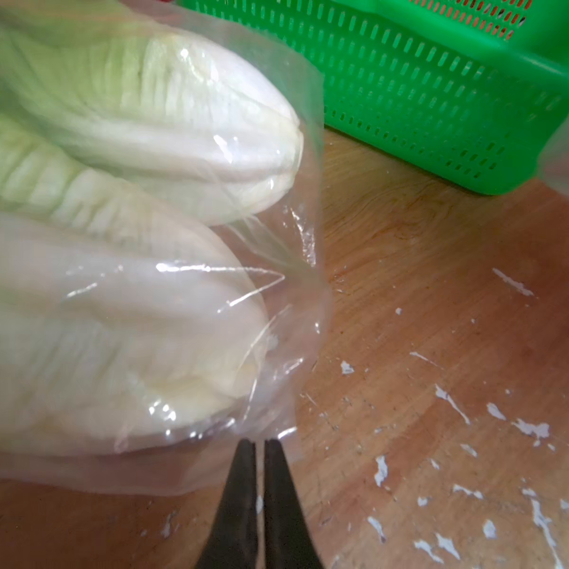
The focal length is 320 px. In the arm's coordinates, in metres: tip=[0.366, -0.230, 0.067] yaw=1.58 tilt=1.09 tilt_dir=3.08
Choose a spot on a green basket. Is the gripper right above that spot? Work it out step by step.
Green basket: at (455, 81)
Where the gripper would land: (248, 473)
Offset right in the picture ~ 0.113 m
Offset up in the picture ~ 0.185 m
Picture right, in the arm's axes = (cos(yaw), sin(yaw)) = (cos(1.58), sin(1.58)) = (-0.009, 1.000)
Picture up, in the arm's axes = (-sin(yaw), cos(yaw)) = (-1.000, -0.009)
Move = offset right * picture right + offset up * picture up = 0.113 * (-0.009, 1.000) + 0.185 * (-1.000, -0.009) = (-0.186, 0.111) m
New position = tip + move = (0.366, -0.230) + (-0.186, 0.111) = (0.180, -0.119) m
Length of the move = sqrt((-0.186)**2 + 0.111**2) = 0.217 m
Lined up (within 0.02 m)? 0.217 >= 0.02, so no
